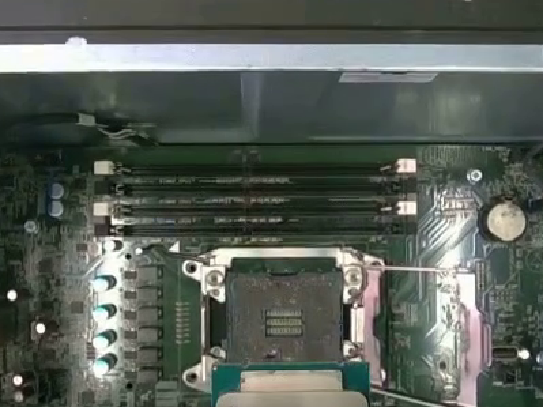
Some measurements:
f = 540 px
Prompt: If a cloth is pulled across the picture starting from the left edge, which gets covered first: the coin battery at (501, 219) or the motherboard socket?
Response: The motherboard socket

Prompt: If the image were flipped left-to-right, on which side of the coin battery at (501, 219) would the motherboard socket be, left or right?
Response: Right

